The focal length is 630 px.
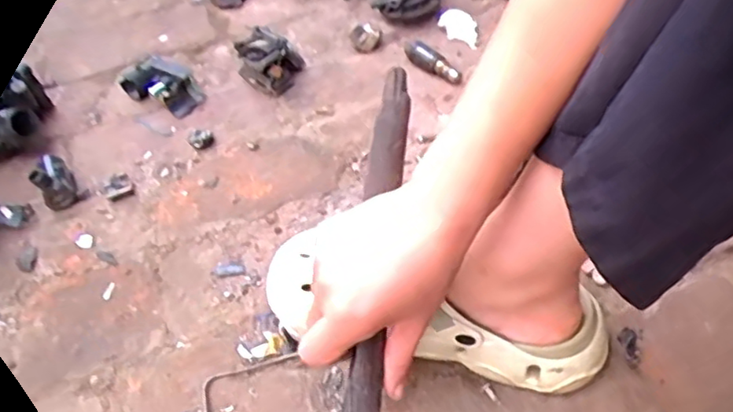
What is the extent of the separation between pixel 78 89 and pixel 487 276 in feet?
1.951

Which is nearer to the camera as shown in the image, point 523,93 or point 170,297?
point 523,93

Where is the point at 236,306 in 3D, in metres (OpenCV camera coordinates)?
(-0.115, 0.089, 0.557)

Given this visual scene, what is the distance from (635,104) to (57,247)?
0.553 meters

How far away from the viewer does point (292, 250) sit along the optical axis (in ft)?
1.656

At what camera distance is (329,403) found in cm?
48.9

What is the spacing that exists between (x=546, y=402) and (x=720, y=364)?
0.465ft

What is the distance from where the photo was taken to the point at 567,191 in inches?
12.04

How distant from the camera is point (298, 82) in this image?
2.444 ft

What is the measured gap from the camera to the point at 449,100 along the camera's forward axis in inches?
28.38

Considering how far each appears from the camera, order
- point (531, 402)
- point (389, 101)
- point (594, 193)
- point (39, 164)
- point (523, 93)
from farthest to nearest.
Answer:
point (39, 164) → point (531, 402) → point (389, 101) → point (523, 93) → point (594, 193)

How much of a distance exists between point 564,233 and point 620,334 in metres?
0.166

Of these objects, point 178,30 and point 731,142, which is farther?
point 178,30

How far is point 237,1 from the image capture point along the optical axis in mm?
875

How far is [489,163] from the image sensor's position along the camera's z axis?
35.8cm

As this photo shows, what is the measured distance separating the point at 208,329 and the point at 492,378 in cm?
24.1

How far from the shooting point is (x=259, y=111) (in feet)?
2.392

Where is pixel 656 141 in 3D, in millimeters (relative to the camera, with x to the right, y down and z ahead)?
(120, -27, 262)

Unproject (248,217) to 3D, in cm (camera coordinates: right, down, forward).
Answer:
(-11.7, 1.1, 62.3)

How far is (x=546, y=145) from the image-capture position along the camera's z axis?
0.368 metres

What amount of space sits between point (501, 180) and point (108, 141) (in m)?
0.520

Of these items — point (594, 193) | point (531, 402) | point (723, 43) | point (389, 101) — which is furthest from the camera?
point (531, 402)

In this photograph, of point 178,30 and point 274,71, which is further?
point 178,30
